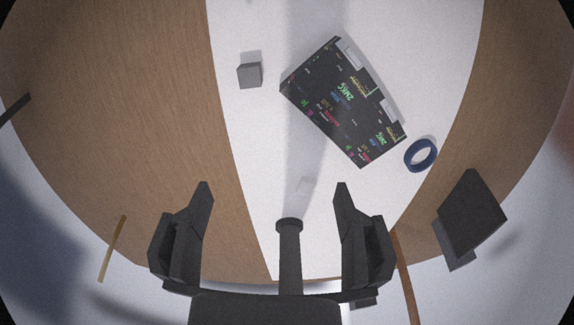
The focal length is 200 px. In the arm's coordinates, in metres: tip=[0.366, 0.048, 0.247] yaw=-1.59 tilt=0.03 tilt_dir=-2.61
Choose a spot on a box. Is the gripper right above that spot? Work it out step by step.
Box: at (344, 103)
Where the gripper would land: (276, 83)
Error right in the picture ≈ 0.108 m
Error up in the picture ≈ -0.019 m
Picture right, in the arm's axes = (cos(yaw), sin(yaw)) = (cos(-1.59), sin(-1.59)) = (-0.019, -1.000)
Picture up, in the arm's axes = (-sin(yaw), cos(yaw)) = (1.000, -0.019)
Move = error right × picture right + error up × picture up = 0.108 × (-0.019, -1.000) + (-0.019) × (1.000, -0.019) = (-0.021, -0.108) m
New position = tip + move = (0.366, 0.048) + (-0.021, -0.108) = (0.345, -0.060) m
Length of the move = √((-0.021)² + (-0.108)²) = 0.110 m
Lined up (within 0.02 m)? 0.110 ≥ 0.02, so no
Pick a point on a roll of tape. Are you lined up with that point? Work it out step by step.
Roll of tape: at (415, 149)
Where the gripper would land: (276, 83)
Error right in the picture ≈ 0.310 m
Error up in the picture ≈ -0.123 m
Picture right, in the arm's axes = (cos(yaw), sin(yaw)) = (cos(-1.59), sin(-1.59)) = (-0.019, -1.000)
Picture up, in the arm's axes = (-sin(yaw), cos(yaw)) = (1.000, -0.019)
Move = error right × picture right + error up × picture up = 0.310 × (-0.019, -1.000) + (-0.123) × (1.000, -0.019) = (-0.129, -0.308) m
New position = tip + move = (0.366, 0.048) + (-0.129, -0.308) = (0.237, -0.260) m
Length of the move = √((-0.129)² + (-0.308)²) = 0.334 m
Lined up (within 0.02 m)? 0.334 ≥ 0.02, so no
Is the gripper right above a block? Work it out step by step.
Block: at (250, 75)
Where the gripper would land: (276, 83)
Error right in the picture ≈ -0.039 m
Error up in the picture ≈ 0.026 m
Picture right, in the arm's axes = (cos(yaw), sin(yaw)) = (cos(-1.59), sin(-1.59)) = (-0.019, -1.000)
Picture up, in the arm's axes = (-sin(yaw), cos(yaw)) = (1.000, -0.019)
Move = error right × picture right + error up × picture up = -0.039 × (-0.019, -1.000) + 0.026 × (1.000, -0.019) = (0.027, 0.039) m
New position = tip + move = (0.366, 0.048) + (0.027, 0.039) = (0.393, 0.087) m
Length of the move = √(0.027² + 0.039²) = 0.047 m
Lined up (within 0.02 m)? 0.047 ≥ 0.02, so no
